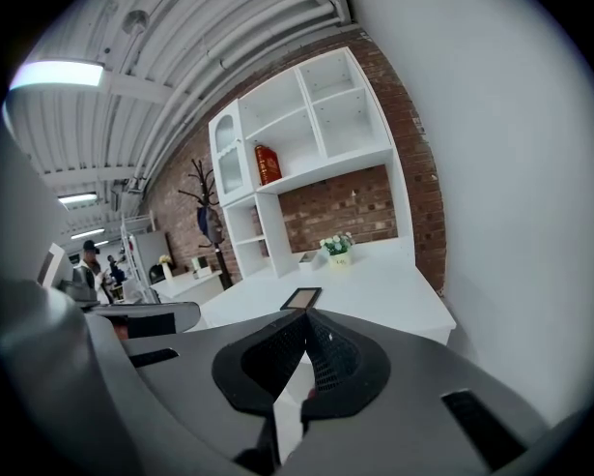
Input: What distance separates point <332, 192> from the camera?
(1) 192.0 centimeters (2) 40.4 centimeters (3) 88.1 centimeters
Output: (3) 88.1 centimeters
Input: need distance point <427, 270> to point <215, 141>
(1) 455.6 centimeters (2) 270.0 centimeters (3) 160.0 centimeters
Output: (3) 160.0 centimeters
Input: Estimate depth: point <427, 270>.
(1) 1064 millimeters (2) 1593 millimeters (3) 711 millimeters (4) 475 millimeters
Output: (3) 711 millimeters
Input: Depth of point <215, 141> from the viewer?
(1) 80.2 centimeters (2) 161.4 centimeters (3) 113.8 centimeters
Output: (1) 80.2 centimeters
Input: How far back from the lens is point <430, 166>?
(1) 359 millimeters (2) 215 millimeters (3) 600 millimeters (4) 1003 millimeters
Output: (3) 600 millimeters
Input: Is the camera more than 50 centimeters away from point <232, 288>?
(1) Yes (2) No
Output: (1) Yes
